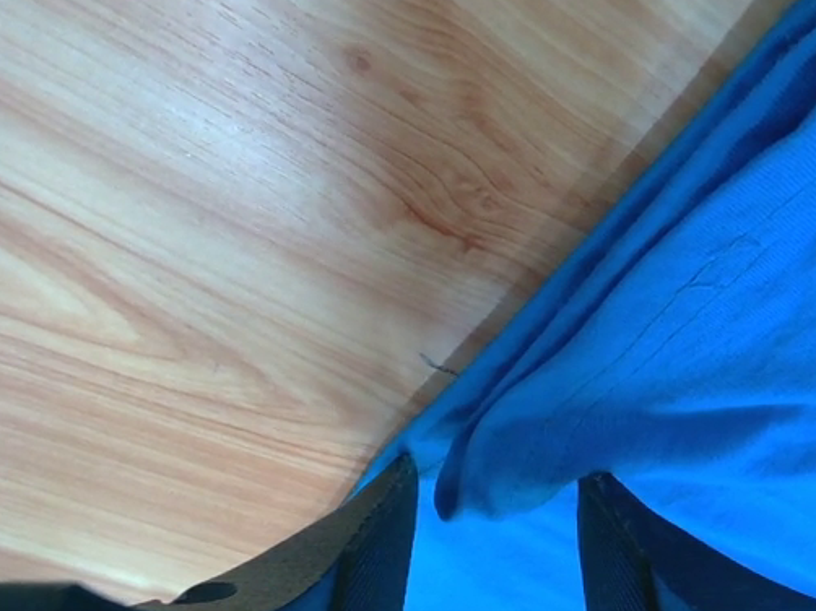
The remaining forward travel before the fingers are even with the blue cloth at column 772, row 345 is 0.005 meters.
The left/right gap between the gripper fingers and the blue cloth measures 0.055 meters to the right.
